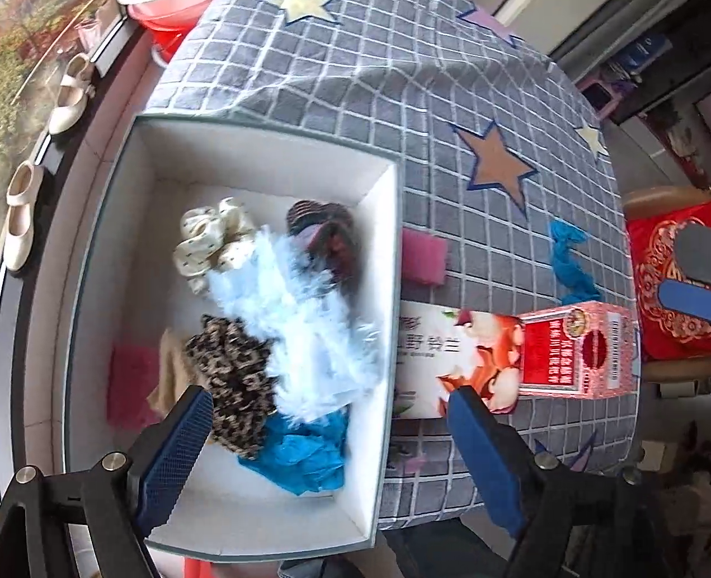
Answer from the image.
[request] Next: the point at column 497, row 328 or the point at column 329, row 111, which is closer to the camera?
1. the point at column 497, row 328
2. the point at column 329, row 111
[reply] 1. the point at column 497, row 328
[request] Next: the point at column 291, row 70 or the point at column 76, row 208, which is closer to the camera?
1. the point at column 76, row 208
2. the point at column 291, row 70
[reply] 2. the point at column 291, row 70
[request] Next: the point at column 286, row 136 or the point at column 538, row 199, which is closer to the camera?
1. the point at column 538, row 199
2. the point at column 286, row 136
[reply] 2. the point at column 286, row 136
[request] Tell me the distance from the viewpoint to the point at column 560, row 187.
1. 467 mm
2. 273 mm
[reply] 1. 467 mm
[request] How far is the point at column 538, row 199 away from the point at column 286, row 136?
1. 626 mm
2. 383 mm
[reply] 2. 383 mm
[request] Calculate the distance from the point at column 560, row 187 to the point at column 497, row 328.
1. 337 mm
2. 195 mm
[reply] 1. 337 mm
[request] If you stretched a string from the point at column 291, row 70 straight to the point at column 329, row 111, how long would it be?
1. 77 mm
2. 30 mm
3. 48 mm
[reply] 1. 77 mm
